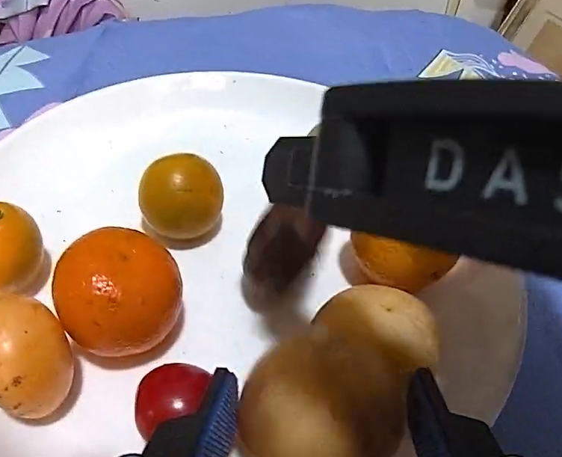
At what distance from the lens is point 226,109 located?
266mm

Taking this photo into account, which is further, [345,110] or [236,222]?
[236,222]

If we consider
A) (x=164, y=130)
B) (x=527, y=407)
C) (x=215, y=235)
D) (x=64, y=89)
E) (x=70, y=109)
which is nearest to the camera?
(x=527, y=407)

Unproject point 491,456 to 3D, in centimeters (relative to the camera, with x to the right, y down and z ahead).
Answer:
(3.9, 4.3, 7.2)

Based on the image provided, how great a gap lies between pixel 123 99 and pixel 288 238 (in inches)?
6.68

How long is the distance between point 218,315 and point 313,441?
9.0 centimetres

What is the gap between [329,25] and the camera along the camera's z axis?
43.6 centimetres

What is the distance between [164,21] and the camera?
1.339ft

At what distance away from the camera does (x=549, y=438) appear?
0.150 meters

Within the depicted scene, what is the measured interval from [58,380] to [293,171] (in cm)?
9.5

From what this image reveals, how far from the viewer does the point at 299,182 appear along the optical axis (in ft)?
0.392

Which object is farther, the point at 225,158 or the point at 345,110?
the point at 225,158

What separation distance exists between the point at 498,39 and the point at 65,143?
48.1cm

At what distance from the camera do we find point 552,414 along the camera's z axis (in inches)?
6.25

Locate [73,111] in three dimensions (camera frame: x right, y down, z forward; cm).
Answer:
(-11.6, -6.7, 23.4)

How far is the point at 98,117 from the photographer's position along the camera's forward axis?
0.241 metres

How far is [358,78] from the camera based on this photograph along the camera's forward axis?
355mm

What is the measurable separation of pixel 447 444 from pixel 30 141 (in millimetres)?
232

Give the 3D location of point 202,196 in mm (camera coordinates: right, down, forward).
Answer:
(-32, -14, 189)

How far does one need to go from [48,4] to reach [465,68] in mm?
778

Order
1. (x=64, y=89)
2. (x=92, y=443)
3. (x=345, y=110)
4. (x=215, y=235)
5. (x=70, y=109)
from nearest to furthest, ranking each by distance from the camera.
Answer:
(x=345, y=110) → (x=92, y=443) → (x=215, y=235) → (x=70, y=109) → (x=64, y=89)

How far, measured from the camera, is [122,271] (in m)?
0.140

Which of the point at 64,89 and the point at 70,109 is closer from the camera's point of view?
the point at 70,109
